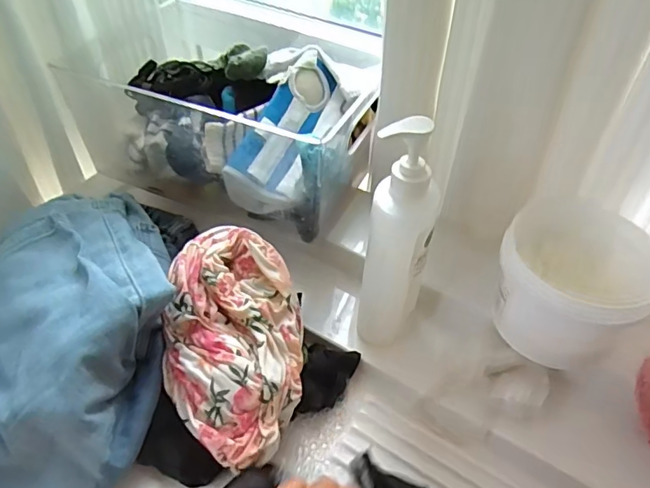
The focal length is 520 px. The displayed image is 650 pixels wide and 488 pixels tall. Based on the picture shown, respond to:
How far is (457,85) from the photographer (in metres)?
0.483

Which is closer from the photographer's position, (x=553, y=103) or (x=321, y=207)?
(x=553, y=103)

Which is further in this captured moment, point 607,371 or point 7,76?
point 7,76

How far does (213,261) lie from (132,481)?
0.191 metres

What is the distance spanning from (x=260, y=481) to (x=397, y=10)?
39.6 cm

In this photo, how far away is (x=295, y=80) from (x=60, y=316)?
0.344m

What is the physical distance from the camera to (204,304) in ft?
1.451

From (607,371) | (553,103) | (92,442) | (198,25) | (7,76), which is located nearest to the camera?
(92,442)

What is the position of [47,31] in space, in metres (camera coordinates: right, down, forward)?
(-0.296, -0.226, 0.559)

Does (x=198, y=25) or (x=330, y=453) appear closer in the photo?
(x=330, y=453)

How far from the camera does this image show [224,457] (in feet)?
1.334

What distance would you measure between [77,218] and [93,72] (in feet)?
0.628

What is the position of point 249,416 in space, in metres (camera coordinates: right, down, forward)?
(-0.060, 0.136, 0.412)

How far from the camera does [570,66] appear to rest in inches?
16.16

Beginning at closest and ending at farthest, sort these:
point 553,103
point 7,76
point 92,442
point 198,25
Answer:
point 92,442, point 553,103, point 7,76, point 198,25

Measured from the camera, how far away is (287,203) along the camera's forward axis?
55.2 cm

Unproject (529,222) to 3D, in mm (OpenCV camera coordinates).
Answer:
(197, -21, 505)

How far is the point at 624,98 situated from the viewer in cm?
40.3

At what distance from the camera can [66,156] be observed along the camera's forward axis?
65.9 cm

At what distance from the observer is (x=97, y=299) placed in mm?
415

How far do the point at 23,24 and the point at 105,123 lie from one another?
14.5cm

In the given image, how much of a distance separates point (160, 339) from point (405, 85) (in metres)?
0.322

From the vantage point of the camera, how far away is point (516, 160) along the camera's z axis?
1.619 feet
